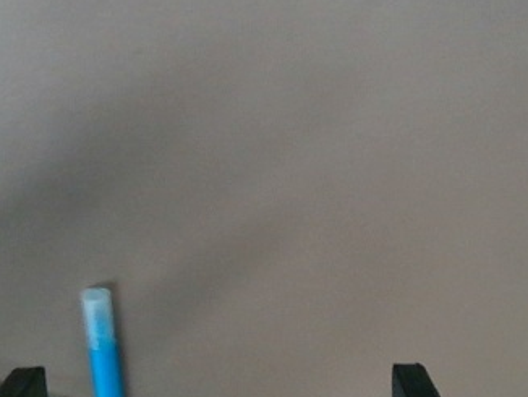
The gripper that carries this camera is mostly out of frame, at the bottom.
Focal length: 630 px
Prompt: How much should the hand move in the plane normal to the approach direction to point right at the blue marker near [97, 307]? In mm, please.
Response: left: 81 mm / down: 52 mm

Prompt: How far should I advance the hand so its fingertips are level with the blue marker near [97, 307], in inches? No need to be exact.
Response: 8 in

